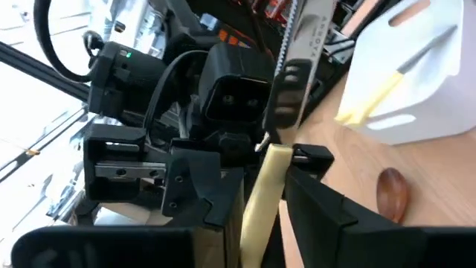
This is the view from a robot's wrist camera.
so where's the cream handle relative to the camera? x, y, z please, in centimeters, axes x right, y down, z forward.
[0.9, 3.3, 10.4]
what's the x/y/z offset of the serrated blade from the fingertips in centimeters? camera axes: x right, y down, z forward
[1.2, -4.9, -2.1]
